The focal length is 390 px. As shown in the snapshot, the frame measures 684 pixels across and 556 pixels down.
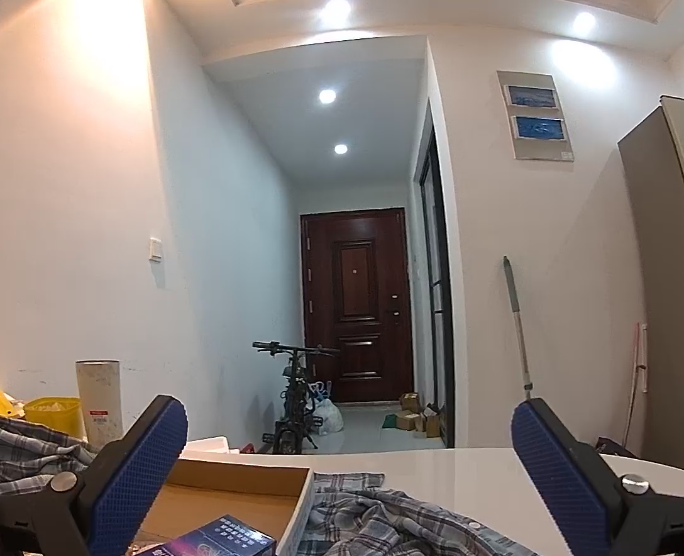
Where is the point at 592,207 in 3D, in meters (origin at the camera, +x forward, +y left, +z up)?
(1.511, -1.166, 0.335)

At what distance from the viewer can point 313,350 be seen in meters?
2.221

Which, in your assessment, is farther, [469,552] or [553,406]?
[553,406]

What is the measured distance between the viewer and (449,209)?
171.3cm

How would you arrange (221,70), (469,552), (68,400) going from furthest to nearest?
(221,70)
(68,400)
(469,552)

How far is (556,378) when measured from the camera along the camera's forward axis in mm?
1438

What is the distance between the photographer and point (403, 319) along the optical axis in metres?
4.208

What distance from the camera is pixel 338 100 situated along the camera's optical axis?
8.145ft

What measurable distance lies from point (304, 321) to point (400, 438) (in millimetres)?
1885

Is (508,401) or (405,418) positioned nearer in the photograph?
(508,401)

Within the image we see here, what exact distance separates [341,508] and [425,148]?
266.4cm

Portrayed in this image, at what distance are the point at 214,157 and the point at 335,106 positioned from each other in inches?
39.19

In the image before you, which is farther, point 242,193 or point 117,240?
point 242,193

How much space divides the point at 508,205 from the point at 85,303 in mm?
1676

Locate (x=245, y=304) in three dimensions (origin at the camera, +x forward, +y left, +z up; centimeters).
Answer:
(253.4, 64.6, -17.3)

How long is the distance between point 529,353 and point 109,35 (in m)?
2.090

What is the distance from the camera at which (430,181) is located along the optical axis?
2.908 m

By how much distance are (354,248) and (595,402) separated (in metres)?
3.247

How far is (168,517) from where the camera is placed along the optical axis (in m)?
0.334

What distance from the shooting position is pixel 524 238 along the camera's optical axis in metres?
1.536

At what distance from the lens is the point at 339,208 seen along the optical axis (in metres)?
4.390

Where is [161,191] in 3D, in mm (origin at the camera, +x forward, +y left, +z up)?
(1520, 783, 378)

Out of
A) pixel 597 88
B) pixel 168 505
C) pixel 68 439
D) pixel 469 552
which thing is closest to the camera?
pixel 469 552
